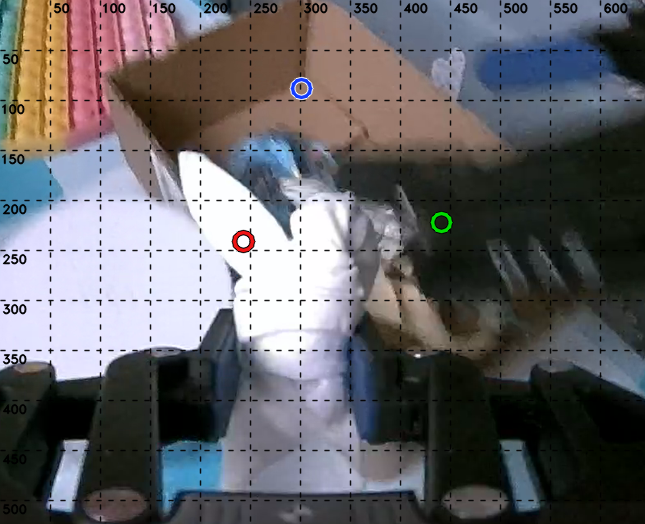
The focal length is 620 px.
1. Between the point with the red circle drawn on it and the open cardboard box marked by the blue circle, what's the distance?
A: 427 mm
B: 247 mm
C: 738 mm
B
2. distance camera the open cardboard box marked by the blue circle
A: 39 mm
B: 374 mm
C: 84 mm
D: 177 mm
B
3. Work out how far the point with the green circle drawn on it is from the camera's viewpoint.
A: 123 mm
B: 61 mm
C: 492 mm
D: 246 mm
A
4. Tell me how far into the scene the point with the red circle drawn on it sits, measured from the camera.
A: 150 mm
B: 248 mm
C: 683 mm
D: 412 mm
A
